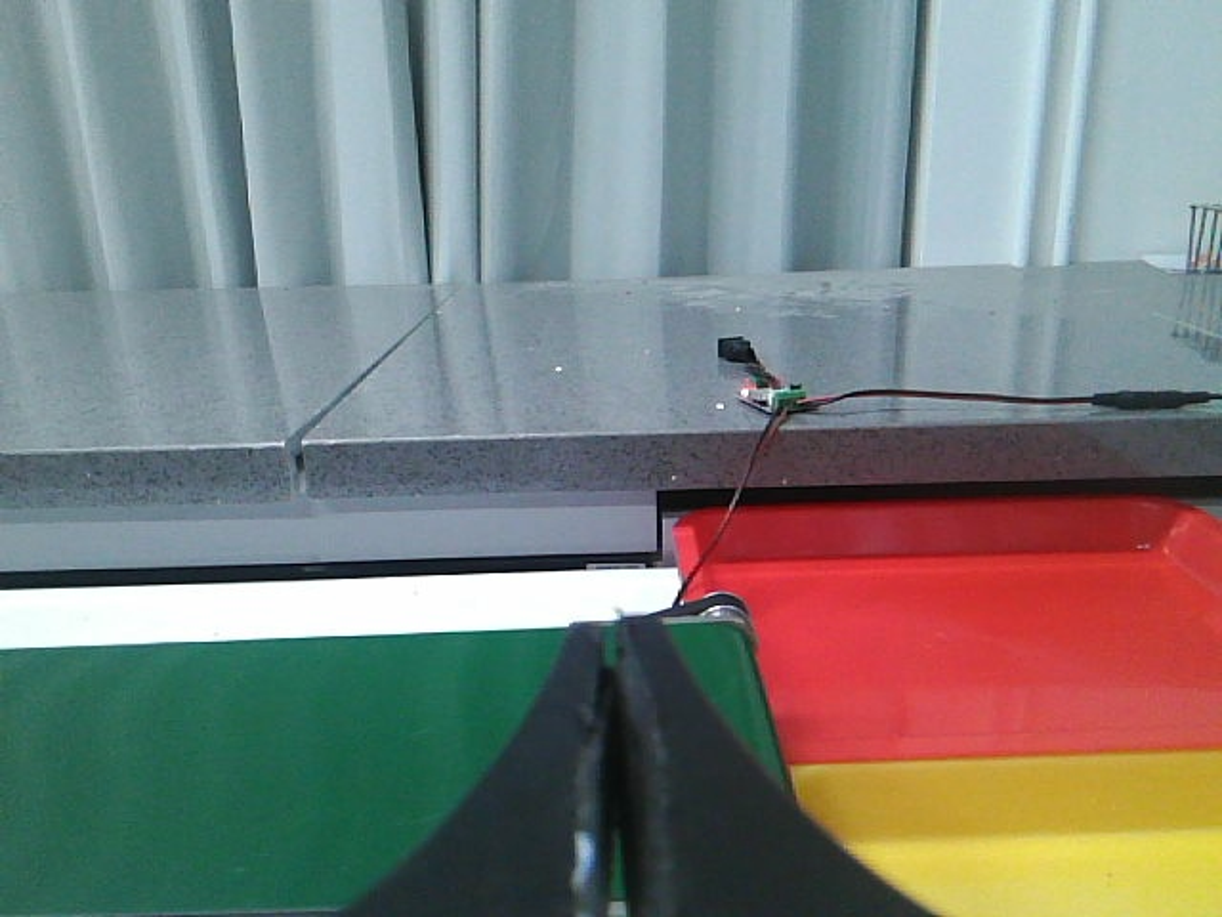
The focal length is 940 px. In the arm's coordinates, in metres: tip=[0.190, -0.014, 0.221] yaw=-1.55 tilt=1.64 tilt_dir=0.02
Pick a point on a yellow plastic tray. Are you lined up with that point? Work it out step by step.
Yellow plastic tray: pixel (1100, 835)
Spot straight below the gripper: below the image
Error right in the image ~ 0.183 m
Error up in the image ~ 0.208 m
Image right, in the arm's axes = (cos(yaw), sin(yaw)) = (cos(-1.55), sin(-1.55)) = (0.021, -1.000)
Image up, in the arm's axes = (-sin(yaw), cos(yaw)) = (1.000, 0.021)
Move = error right * image right + error up * image up = 0.183 * (0.021, -1.000) + 0.208 * (1.000, 0.021) = (0.212, -0.179) m
New position = tip + move = (0.190, -0.014) + (0.212, -0.179) = (0.402, -0.193) m
Distance to move = sqrt(0.212**2 + (-0.179)**2) = 0.277 m
Lined up (within 0.02 m)? 0.277 >= 0.02, so no
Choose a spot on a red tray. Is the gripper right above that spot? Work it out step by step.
Red tray: pixel (930, 629)
Spot straight below the gripper: below the image
Error right in the image ~ 0.170 m
Error up in the image ~ 0.368 m
Image right, in the arm's axes = (cos(yaw), sin(yaw)) = (cos(-1.55), sin(-1.55)) = (0.021, -1.000)
Image up, in the arm's axes = (-sin(yaw), cos(yaw)) = (1.000, 0.021)
Move = error right * image right + error up * image up = 0.170 * (0.021, -1.000) + 0.368 * (1.000, 0.021) = (0.372, -0.162) m
New position = tip + move = (0.190, -0.014) + (0.372, -0.162) = (0.562, -0.176) m
Distance to move = sqrt(0.372**2 + (-0.162)**2) = 0.406 m
Lined up (within 0.02 m)? 0.406 >= 0.02, so no
